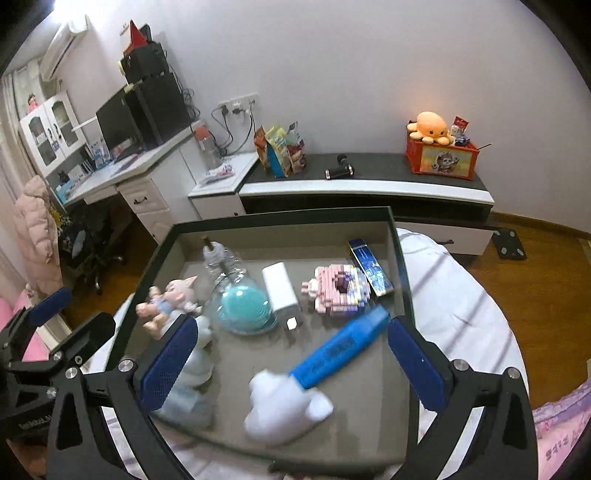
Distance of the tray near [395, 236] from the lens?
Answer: Approximately 0.201 m
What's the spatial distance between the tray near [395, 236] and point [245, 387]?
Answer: Approximately 0.200 m
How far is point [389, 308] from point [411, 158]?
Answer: Approximately 0.962 m
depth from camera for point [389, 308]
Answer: Approximately 0.198 m
